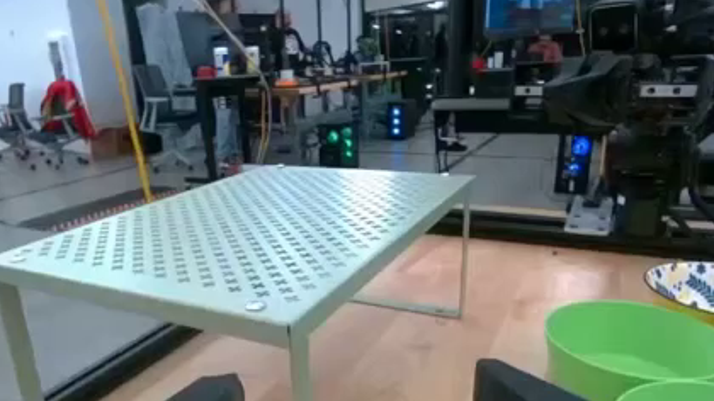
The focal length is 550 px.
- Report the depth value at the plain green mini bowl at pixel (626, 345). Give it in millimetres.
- 436 mm.
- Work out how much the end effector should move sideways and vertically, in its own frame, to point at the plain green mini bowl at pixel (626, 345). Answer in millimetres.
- Right by 246 mm / down by 140 mm.
